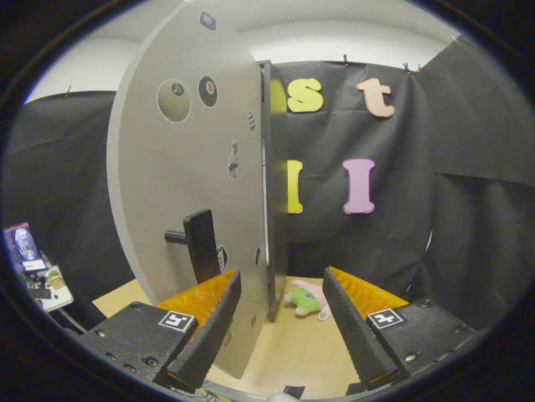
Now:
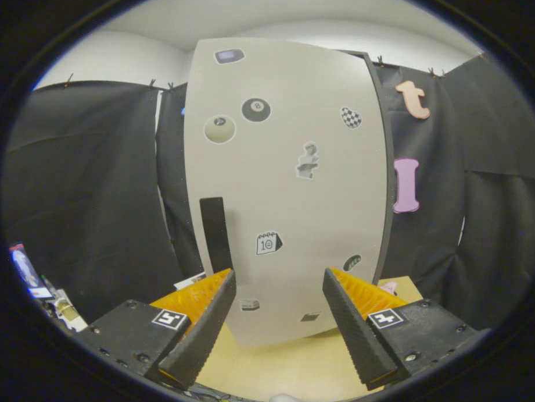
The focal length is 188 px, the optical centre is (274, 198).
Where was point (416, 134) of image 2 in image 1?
[375, 134]
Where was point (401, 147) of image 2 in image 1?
[357, 147]
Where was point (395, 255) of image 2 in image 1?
[349, 259]
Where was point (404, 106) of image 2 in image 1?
[364, 105]
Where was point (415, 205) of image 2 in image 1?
[370, 207]
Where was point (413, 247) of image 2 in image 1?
[370, 250]
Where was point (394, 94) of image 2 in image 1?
[354, 93]
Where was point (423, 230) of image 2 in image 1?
[382, 233]
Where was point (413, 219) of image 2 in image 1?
[370, 221]
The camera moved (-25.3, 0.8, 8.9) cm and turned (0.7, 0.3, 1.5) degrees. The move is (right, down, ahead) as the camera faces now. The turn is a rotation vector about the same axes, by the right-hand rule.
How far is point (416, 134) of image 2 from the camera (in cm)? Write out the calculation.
Match in image 1: (375, 134)
Lens distortion: too large to triangulate
Depth ≈ 71.9 cm
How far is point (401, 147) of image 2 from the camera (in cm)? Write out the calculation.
Match in image 1: (357, 147)
Lens distortion: too large to triangulate
Depth ≈ 76.3 cm
